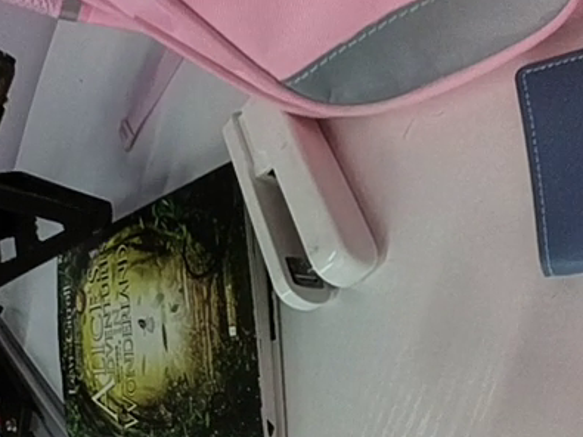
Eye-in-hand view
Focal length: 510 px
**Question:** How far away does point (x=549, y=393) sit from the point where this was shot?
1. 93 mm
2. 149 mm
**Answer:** 2

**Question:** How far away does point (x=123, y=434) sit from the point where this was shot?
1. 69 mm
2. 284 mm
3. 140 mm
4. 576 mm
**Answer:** 2

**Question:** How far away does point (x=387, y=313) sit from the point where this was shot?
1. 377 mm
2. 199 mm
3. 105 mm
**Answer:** 2

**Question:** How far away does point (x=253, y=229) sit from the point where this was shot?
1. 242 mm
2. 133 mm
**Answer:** 1

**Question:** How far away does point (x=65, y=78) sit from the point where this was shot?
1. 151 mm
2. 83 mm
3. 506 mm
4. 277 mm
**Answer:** 3

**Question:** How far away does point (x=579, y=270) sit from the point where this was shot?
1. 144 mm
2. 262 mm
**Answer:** 1

